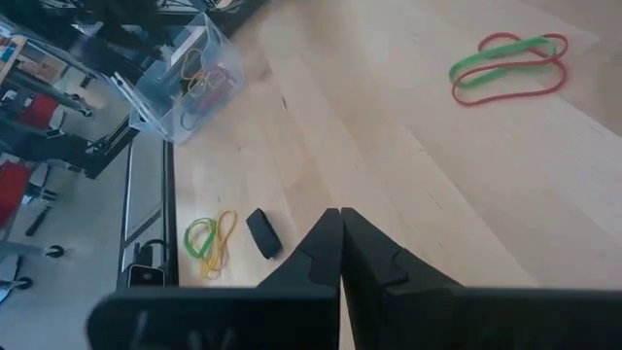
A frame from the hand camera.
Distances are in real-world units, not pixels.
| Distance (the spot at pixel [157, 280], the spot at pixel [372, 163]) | 294 mm |
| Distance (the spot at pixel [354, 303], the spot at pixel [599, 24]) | 281 mm |
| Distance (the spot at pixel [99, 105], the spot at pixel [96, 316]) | 4586 mm |
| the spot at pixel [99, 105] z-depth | 3781 mm |
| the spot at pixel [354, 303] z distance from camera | 86 mm |
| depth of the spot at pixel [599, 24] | 226 mm |
